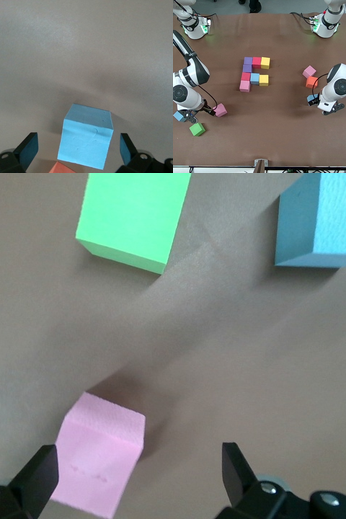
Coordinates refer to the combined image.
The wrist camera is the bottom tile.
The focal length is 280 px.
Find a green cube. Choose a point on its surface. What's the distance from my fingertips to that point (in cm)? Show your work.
Where the fingertips would meet: at (140, 448), depth ≈ 16.4 cm
Green cube: at (132, 216), depth ≈ 17.3 cm
Forward = object depth − fingertip depth = 17.3 − 16.4 = 0.9 cm
Right of the fingertips ≈ -0.6 cm
Down from the fingertips ≈ -14.1 cm
Distance = √(forward² + right² + down²) = √(0.9² + (-0.6)² + (-14.1)²) = 14.1 cm
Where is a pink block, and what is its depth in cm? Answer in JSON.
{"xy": [101, 458], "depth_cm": 20.0}
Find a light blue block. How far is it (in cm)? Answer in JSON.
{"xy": [329, 220], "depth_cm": 18.0}
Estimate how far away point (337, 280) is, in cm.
24.3
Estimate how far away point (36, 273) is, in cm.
23.6
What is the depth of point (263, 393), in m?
0.256
